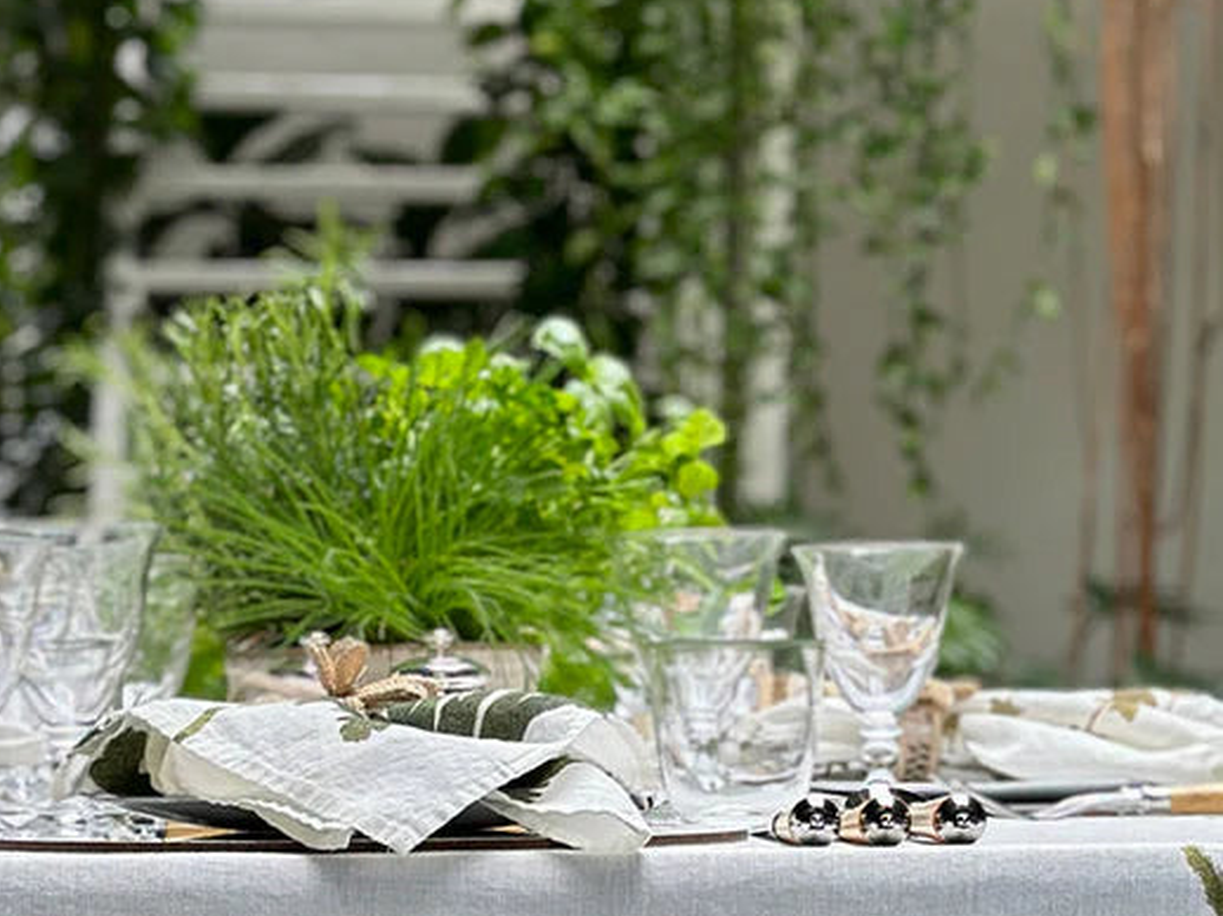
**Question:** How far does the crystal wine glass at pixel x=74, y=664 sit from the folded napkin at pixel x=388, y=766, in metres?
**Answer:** 0.26 metres

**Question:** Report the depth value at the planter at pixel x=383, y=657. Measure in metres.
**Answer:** 2.08 metres

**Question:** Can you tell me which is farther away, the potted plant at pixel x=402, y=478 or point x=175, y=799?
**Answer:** the potted plant at pixel x=402, y=478

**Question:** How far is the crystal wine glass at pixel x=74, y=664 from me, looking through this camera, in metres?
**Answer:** 1.92 metres

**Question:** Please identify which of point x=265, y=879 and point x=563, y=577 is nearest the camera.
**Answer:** point x=265, y=879

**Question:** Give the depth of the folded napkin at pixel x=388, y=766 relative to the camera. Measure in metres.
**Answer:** 1.71 metres

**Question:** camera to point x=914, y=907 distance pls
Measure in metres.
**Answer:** 1.71 metres

